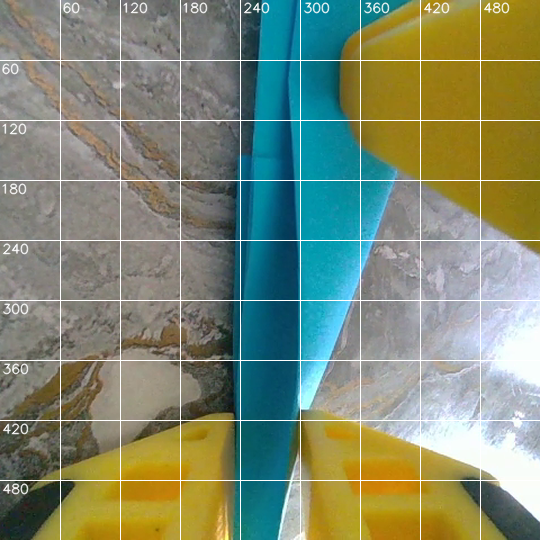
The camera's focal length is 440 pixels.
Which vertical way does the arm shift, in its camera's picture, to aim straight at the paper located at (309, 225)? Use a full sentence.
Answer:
Shift up, then it points at the paper located at (309, 225).
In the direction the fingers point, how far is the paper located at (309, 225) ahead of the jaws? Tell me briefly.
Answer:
1.5 cm more.
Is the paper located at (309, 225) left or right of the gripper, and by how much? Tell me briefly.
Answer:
Roughly 0.9 cm to the right.
